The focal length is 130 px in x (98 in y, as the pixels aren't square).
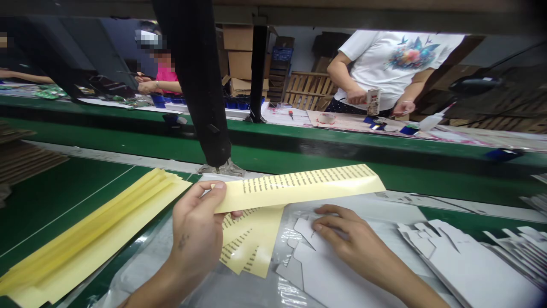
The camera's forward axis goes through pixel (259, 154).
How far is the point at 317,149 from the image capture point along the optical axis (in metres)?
0.503

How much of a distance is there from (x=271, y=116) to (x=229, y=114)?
0.227m

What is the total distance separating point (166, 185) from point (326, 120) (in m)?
0.748

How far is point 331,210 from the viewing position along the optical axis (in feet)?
0.839

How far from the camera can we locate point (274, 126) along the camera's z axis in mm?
646

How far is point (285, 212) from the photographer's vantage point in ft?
0.900

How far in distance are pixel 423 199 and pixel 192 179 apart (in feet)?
1.885

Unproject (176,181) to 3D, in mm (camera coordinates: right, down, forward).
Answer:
(-193, 83, 314)

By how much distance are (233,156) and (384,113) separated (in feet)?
3.274

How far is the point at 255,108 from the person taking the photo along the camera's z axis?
1.978ft

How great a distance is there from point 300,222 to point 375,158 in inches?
16.47

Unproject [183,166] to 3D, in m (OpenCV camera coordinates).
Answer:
(-0.216, 0.042, 0.380)

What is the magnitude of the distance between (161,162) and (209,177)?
0.576 feet

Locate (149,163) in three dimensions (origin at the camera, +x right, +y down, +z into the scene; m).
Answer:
(-0.310, 0.031, 0.380)

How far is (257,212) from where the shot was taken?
0.870 feet

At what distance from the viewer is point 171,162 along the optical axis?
39.3 centimetres

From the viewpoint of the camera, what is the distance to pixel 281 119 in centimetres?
70.7

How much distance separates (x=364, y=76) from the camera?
69.9cm
